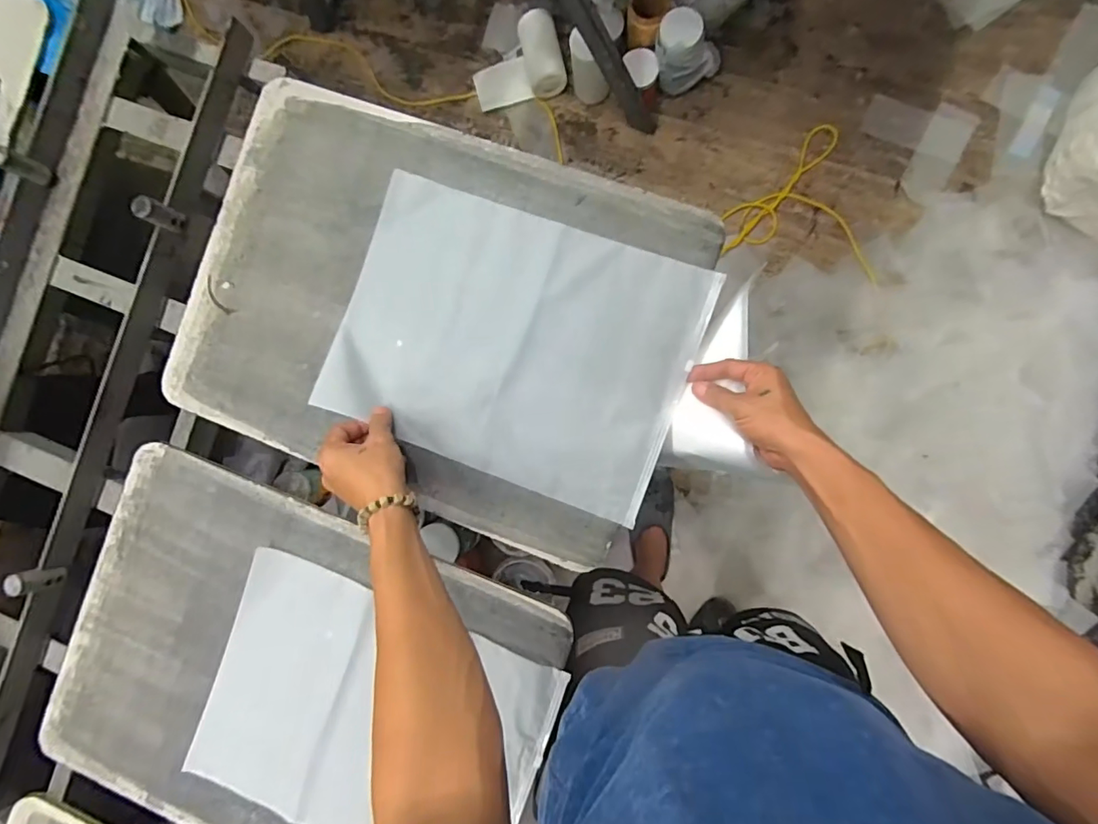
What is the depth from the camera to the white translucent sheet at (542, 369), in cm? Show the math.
Edges: (356, 282), (674, 400)
Physical size across the line of sight: about 36.4 cm
Size in pixels = sqrt((674 - 356)^2 + (400 - 282)^2) = 339 px
Focal length: about 510 px
Distance from the camera = focal length * physical size / size in pixels = 510 * 36.4 / 339 = 54.8 cm
